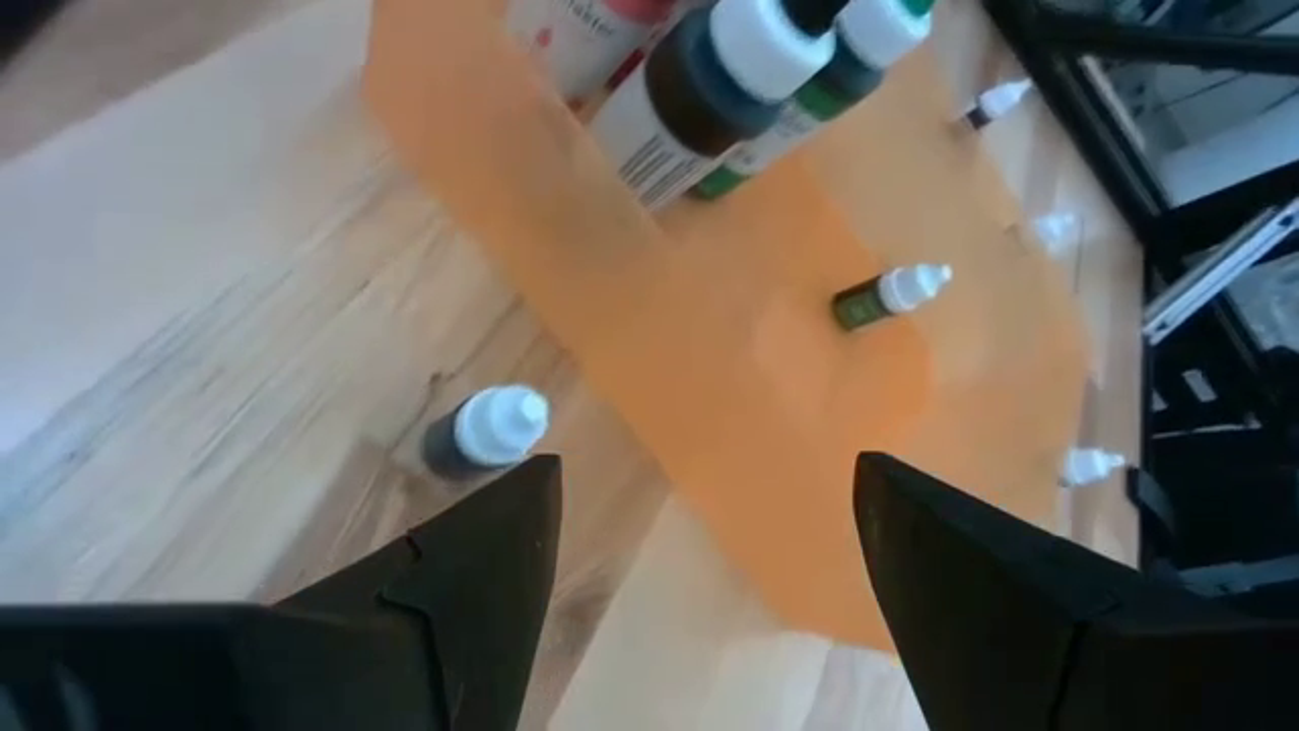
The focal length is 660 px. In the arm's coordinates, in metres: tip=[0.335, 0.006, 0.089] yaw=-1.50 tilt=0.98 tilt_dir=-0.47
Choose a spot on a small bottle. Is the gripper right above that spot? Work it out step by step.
Small bottle: pixel (490, 433)
Spot straight below the gripper: (478, 562)
Offset right in the image ≈ -0.016 m
Offset up in the image ≈ 0.022 m
Image right, in the arm's axes = (cos(yaw), sin(yaw)) = (cos(-1.50), sin(-1.50)) = (0.071, -0.997)
Image up, in the arm's axes = (-sin(yaw), cos(yaw)) = (0.997, 0.071)
Move = offset right * image right + offset up * image up = -0.016 * (0.071, -0.997) + 0.022 * (0.997, 0.071) = (0.021, 0.018) m
New position = tip + move = (0.335, 0.006) + (0.021, 0.018) = (0.356, 0.024) m
Distance to move = sqrt(0.021^2 + 0.018^2) = 0.028 m
Lined up (within 0.02 m)? 0.028 >= 0.02, so no
